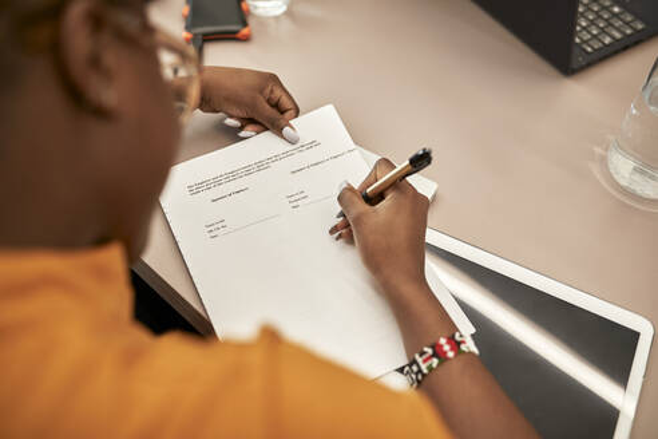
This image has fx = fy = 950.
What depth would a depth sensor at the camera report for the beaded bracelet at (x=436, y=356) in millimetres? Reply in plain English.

In this image, the depth of the beaded bracelet at (x=436, y=356) is roughly 811 mm.

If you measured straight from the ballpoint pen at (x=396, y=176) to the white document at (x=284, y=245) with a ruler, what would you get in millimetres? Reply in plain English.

Taking depth into account, the ballpoint pen at (x=396, y=176) and the white document at (x=284, y=245) are 122 mm apart.

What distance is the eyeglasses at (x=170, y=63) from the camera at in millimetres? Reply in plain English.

Looking through the camera, the eyeglasses at (x=170, y=63) is about 727 mm away.

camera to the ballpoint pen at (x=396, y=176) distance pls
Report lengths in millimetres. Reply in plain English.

Looking through the camera, the ballpoint pen at (x=396, y=176) is about 869 mm away.

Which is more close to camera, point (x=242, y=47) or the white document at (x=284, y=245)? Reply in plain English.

Comparing point (x=242, y=47) and the white document at (x=284, y=245), the smaller distance from the camera belongs to the white document at (x=284, y=245).

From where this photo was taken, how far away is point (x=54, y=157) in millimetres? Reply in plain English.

The distance from the camera to point (x=54, y=157) is 610 mm.

